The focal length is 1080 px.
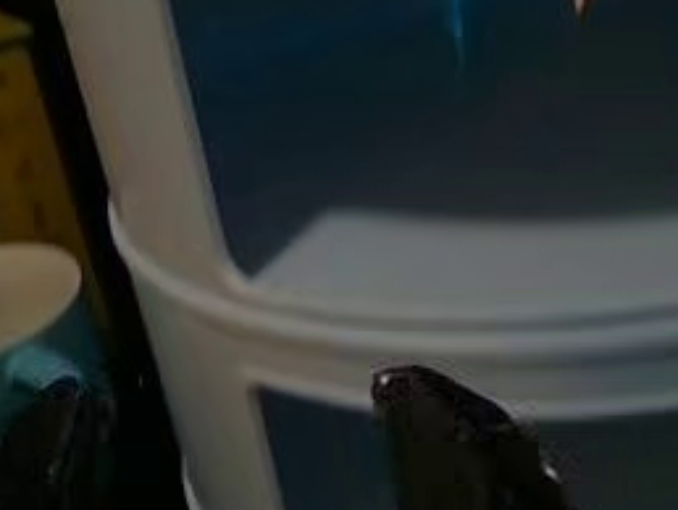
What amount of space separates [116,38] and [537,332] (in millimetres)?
119

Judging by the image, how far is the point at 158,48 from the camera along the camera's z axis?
0.25 metres

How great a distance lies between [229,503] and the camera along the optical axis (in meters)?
0.31

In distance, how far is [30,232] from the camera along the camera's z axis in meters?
0.48

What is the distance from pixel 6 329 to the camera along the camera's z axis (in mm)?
373

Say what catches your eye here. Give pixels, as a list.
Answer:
- white tiered container (503, 119)

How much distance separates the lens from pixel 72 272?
402mm

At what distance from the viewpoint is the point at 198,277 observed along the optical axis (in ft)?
0.91

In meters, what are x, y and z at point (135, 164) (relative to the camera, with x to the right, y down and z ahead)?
(-0.053, -0.024, 0.278)

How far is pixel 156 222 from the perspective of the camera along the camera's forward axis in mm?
281

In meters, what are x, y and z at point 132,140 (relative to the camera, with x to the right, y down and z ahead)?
(-0.053, -0.030, 0.273)

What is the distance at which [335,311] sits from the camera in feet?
0.84

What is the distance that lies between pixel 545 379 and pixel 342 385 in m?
0.05
